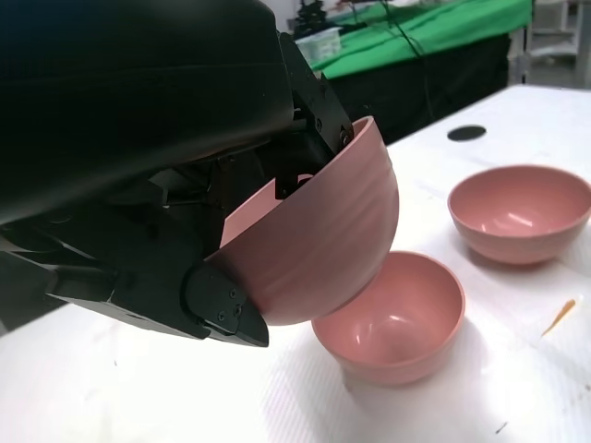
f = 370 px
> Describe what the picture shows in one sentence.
A black robot gripper holds a pink bowl over a white table where two more pink bowls sit, with a green cloth in the background.
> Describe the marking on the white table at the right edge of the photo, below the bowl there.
a small orange-brown streak
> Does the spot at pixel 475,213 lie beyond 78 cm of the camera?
No
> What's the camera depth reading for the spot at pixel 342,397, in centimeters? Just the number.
29.3
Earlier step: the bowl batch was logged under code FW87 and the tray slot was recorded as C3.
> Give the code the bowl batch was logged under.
FW87
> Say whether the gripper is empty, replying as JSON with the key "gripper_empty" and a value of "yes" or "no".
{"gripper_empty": "no"}
